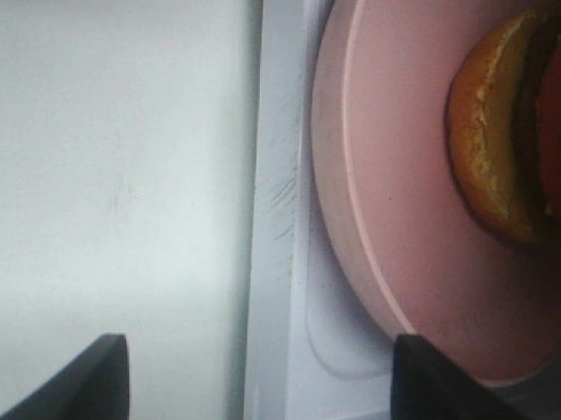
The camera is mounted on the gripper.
**Someone facing the camera is told to glance toward the burger at (539,103). With 12 o'clock straight ahead, should they glance nearer 3 o'clock or 9 o'clock?**
9 o'clock

**To centre the pink plate at (496,303) by extending the frame, which side should I extend, right or left?**
right

